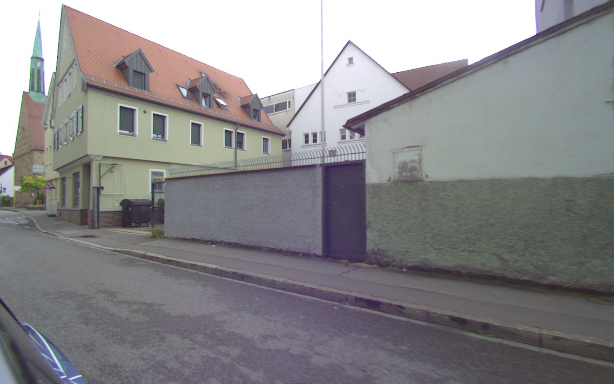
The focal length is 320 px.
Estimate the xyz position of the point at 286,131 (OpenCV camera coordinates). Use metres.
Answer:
(-1.51, -5.66, 31.29)

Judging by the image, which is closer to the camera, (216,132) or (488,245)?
(488,245)

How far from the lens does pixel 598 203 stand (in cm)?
439

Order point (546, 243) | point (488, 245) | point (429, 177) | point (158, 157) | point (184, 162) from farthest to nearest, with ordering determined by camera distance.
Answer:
1. point (184, 162)
2. point (158, 157)
3. point (429, 177)
4. point (488, 245)
5. point (546, 243)

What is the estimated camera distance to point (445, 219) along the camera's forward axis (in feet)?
18.4

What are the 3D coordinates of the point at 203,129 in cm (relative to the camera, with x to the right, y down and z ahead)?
(-653, -392, 2107)

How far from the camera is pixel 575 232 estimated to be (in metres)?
4.52

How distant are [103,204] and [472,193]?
17.0 m

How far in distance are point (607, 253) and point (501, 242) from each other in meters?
1.22

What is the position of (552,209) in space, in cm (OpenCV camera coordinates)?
(366, 27, 467)

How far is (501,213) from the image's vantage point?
508 cm

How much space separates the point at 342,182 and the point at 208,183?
15.8 ft

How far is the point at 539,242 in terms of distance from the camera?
189 inches

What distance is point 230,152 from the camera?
75.2 feet

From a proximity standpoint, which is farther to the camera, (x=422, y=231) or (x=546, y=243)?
(x=422, y=231)

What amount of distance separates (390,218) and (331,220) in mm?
1513

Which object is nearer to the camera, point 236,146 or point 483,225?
point 483,225

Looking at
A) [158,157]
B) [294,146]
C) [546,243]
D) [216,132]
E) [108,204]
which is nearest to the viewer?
[546,243]

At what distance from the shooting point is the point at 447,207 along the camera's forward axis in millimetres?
5612

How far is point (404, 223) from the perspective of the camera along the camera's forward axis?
19.9ft

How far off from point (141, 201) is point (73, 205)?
6.16 m

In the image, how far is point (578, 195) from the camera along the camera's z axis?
178 inches

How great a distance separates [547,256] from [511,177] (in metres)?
1.24
